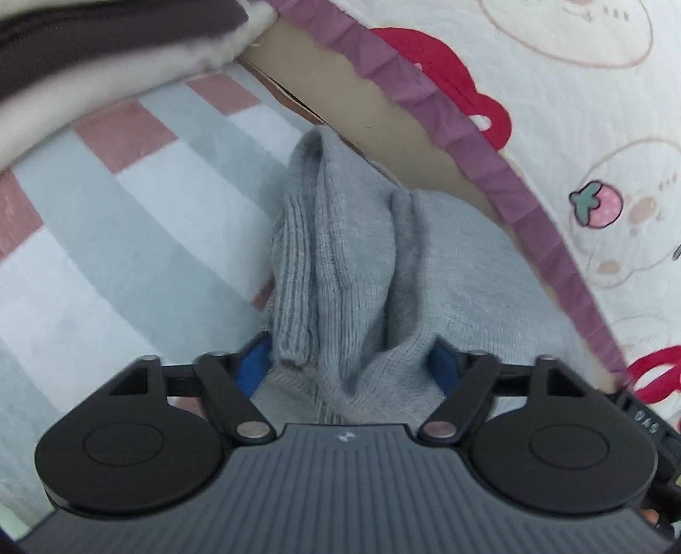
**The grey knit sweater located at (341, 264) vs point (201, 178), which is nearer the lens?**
Checking the grey knit sweater located at (341, 264) against point (201, 178), the one with less depth is the grey knit sweater located at (341, 264).

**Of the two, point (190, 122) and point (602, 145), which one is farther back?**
As for point (190, 122) and point (602, 145), the farther away is point (602, 145).

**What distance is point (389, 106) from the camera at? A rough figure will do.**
The distance between the lens and point (389, 106) is 32 cm.

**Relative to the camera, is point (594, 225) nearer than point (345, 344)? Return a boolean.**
False

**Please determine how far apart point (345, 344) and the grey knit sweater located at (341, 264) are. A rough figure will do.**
The real-world distance between point (345, 344) and the grey knit sweater located at (341, 264) is approximately 4 cm.

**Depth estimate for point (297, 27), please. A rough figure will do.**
Looking through the camera, point (297, 27) is about 28 cm away.

